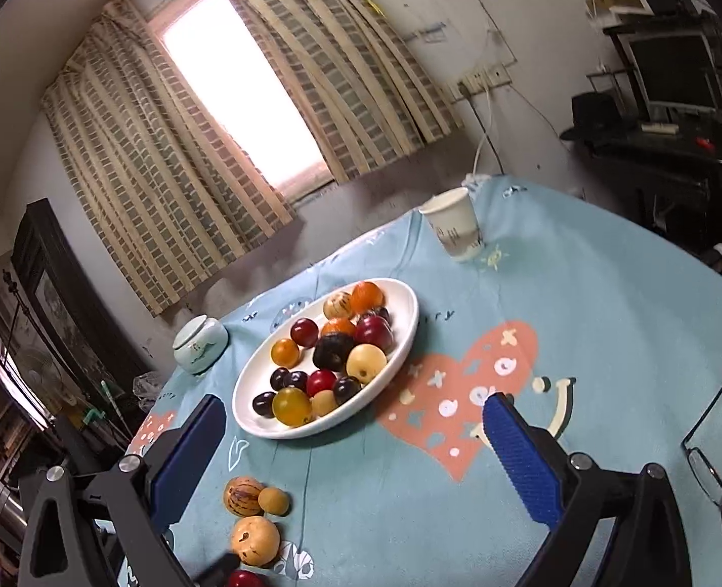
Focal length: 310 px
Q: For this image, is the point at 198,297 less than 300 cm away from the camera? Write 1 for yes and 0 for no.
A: 1
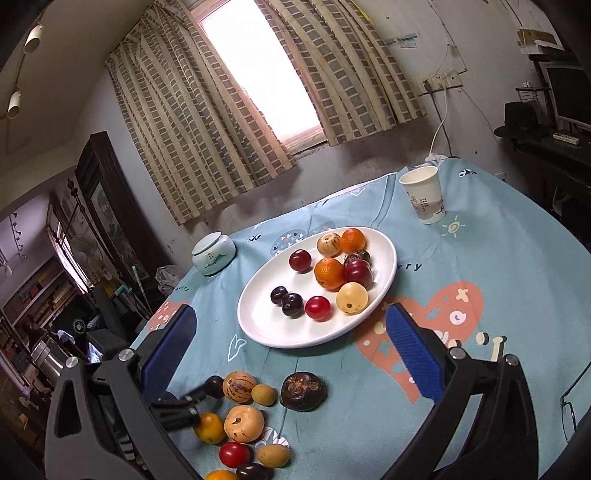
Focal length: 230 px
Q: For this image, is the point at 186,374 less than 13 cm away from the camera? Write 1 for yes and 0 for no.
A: 0
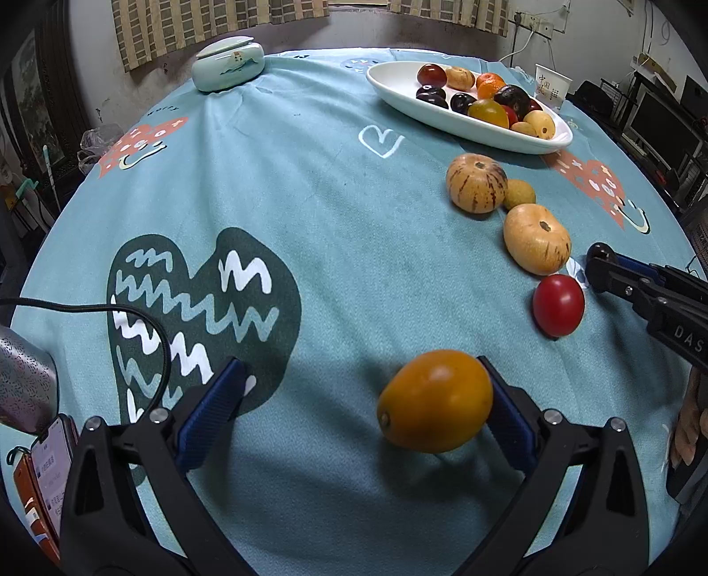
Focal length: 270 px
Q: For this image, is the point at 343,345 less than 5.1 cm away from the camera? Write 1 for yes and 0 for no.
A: 0
